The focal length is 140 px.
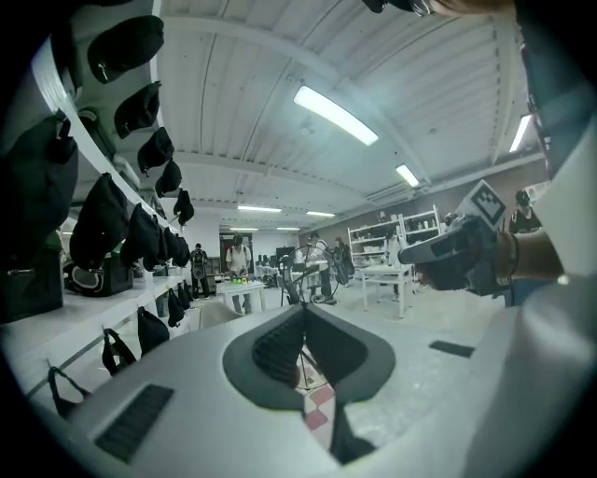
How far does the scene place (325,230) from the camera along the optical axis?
562.3cm

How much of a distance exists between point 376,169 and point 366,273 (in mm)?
2307

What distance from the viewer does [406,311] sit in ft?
6.25

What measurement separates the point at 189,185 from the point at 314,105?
311.2 centimetres

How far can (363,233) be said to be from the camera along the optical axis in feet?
15.43

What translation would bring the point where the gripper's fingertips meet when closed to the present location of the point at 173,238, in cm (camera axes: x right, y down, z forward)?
(-84.2, -3.9, 63.7)

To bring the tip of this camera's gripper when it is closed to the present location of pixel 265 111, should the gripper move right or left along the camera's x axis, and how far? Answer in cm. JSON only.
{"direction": "left", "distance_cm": 43.9}

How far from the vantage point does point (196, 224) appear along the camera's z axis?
3.97 metres

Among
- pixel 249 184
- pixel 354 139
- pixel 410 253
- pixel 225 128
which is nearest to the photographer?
pixel 410 253

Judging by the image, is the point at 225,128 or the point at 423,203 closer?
the point at 225,128

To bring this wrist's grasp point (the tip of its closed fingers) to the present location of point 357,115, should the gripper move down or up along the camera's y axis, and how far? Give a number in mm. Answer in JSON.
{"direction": "up", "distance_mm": 1667}

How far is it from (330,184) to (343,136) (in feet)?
4.97

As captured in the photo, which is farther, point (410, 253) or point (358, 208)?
point (358, 208)

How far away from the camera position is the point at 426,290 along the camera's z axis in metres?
2.45

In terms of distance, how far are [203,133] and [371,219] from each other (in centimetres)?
498.7

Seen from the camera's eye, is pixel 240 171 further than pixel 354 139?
Yes

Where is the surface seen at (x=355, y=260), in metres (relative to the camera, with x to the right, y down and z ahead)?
(2.013, 0.895, 4.888)

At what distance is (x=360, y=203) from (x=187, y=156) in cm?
500.3

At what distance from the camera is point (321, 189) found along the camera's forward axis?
3.70 meters

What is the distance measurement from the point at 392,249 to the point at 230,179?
145.56 inches

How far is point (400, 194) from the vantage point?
11.504 feet

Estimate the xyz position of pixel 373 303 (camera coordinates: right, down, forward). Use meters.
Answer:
(1.496, 1.385, 2.537)

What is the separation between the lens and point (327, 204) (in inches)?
190.20

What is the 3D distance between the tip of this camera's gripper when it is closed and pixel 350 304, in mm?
3149

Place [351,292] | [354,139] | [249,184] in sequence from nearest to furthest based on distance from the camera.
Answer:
[354,139] → [249,184] → [351,292]

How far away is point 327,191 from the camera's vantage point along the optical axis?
12.579 feet

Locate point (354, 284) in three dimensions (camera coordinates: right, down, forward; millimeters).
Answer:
(1776, 1593, 4381)
